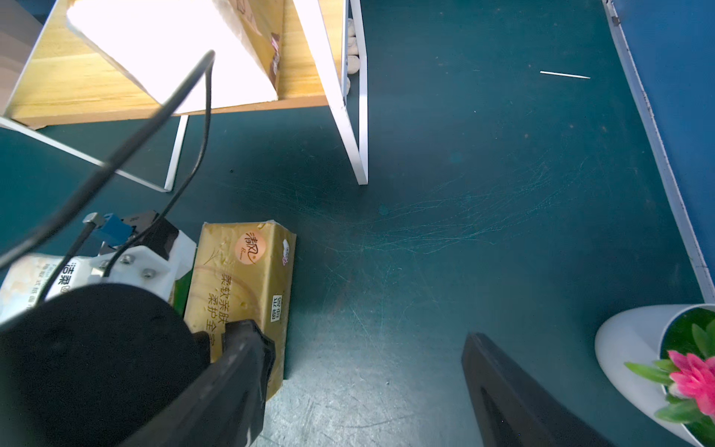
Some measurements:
**Say how far the tool tip is from the small white pot located at <629, 337>.
A. 40 centimeters
B. 27 centimeters**
B. 27 centimeters

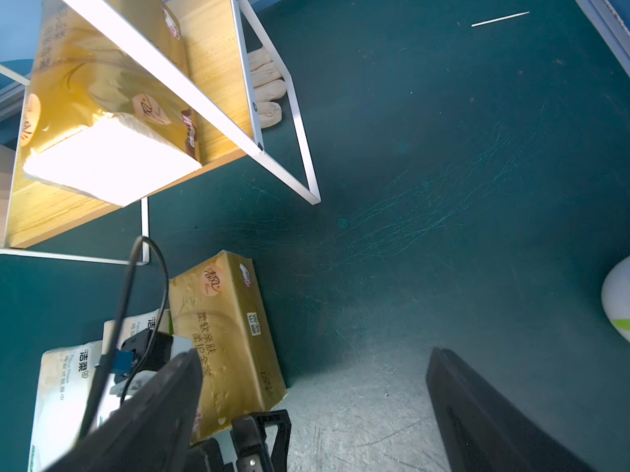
**Say how far the tool tip is from the small white pot located at <628, 289>.
A. 14 centimeters
B. 52 centimeters
C. 27 centimeters**
C. 27 centimeters

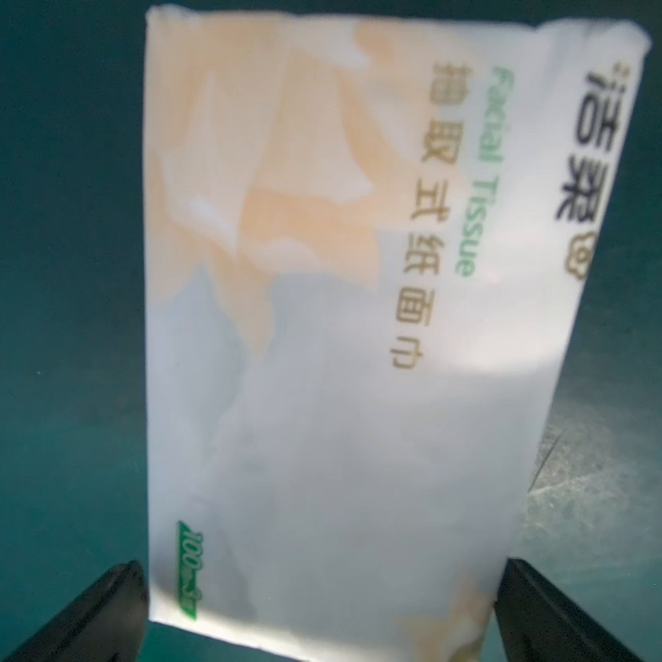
**Say how far the tool tip is from the cream-white tissue pack located at <381, 166>.
A. 9 centimeters
B. 19 centimeters**
A. 9 centimeters

